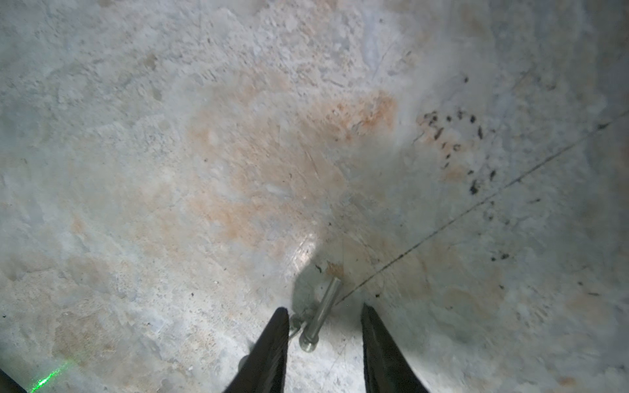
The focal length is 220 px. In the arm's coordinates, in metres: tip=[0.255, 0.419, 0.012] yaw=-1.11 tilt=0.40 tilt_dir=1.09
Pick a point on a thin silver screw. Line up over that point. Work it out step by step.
Thin silver screw: pixel (319, 314)
Where the gripper would land: (322, 311)
Gap right in the image ≈ -0.001 m
Gap up in the image ≈ -0.002 m
Image right, in the arm's axes = (cos(yaw), sin(yaw)) = (cos(-1.11), sin(-1.11)) = (0.445, -0.896)
Image up, in the arm's axes = (-sin(yaw), cos(yaw)) = (0.896, 0.445)
Move = gap right × image right + gap up × image up = -0.001 × (0.445, -0.896) + (-0.002) × (0.896, 0.445) = (-0.002, 0.000) m
Goal = tip + move = (0.255, 0.419) + (-0.002, 0.000) = (0.253, 0.419) m
Length of the move = √((-0.002)² + 0.000²) = 0.002 m
Lined up before the move (within 0.02 m)? 0.002 < 0.02, so yes
